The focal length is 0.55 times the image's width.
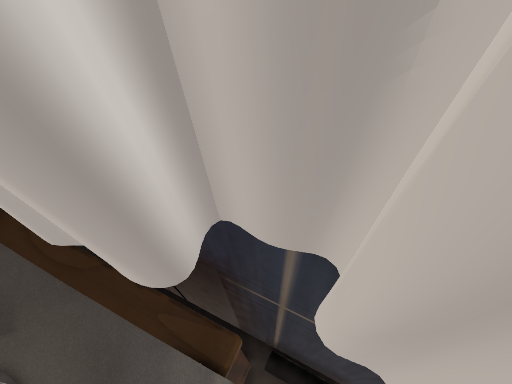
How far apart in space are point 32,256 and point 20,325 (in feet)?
0.265

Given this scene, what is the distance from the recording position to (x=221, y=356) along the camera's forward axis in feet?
0.942

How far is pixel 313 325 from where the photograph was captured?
0.376m

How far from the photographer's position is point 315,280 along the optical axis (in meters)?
0.253

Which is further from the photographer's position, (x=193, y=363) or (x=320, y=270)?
(x=193, y=363)

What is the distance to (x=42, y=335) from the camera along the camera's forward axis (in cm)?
30.3

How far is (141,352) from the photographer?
0.953 feet

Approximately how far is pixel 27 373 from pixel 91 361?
6.1cm

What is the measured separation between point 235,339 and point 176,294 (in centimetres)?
56.7

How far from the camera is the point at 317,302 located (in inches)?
11.68

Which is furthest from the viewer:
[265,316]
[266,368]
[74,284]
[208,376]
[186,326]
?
[266,368]

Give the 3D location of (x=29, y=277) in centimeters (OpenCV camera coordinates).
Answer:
(-26.3, 9.9, 33.8)

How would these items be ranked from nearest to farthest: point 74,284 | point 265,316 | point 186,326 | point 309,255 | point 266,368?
point 309,255, point 186,326, point 74,284, point 265,316, point 266,368

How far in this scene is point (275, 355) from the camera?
2.165 feet

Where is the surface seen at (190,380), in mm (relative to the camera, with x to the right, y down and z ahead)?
(-61, 176, 272)

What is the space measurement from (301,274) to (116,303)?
0.209m

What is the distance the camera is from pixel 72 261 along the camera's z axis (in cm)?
34.9

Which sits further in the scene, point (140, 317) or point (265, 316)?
point (265, 316)

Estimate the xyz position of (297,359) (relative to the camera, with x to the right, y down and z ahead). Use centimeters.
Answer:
(10.0, 40.3, 69.9)

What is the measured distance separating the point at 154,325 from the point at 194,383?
72 millimetres

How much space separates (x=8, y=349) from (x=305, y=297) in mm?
308

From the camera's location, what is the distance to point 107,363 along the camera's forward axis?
0.939 feet

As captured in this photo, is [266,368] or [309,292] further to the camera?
[266,368]
